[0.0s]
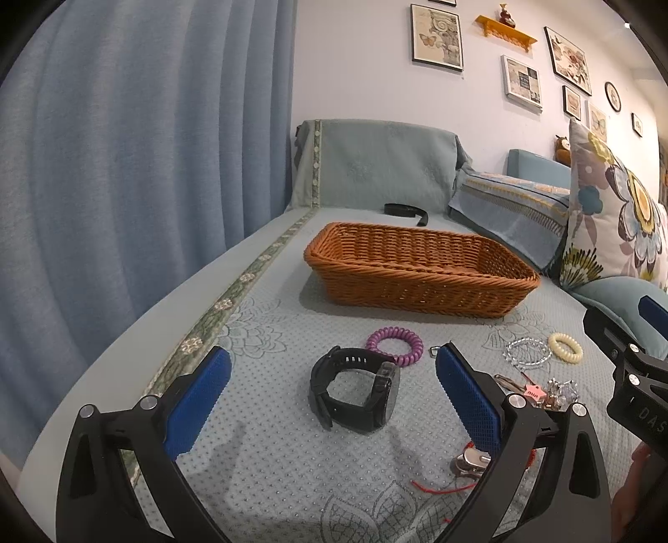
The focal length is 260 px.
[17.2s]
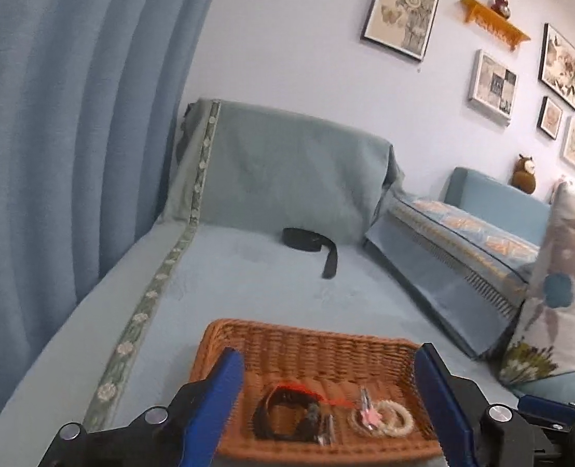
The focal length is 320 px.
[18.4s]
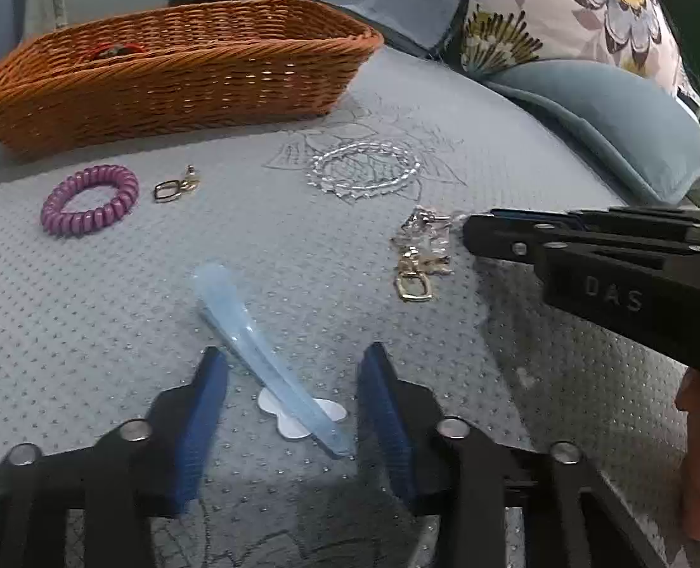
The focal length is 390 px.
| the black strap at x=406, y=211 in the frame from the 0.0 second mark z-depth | 101.0 centimetres |
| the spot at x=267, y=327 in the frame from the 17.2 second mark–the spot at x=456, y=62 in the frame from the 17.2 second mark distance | 153.4 centimetres |
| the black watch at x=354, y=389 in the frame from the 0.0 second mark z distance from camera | 19.1 centimetres |
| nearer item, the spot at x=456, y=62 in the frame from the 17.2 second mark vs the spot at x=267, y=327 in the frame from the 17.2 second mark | the spot at x=267, y=327 in the frame from the 17.2 second mark |
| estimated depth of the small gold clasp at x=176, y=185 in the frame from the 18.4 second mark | 18.2 centimetres |
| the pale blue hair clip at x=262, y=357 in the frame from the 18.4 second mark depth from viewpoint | 12.9 centimetres |
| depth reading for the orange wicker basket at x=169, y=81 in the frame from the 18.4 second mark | 18.1 centimetres |
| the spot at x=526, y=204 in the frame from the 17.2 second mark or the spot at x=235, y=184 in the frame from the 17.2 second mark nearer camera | the spot at x=235, y=184 in the frame from the 17.2 second mark |
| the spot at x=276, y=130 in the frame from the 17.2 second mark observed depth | 112.1 centimetres |
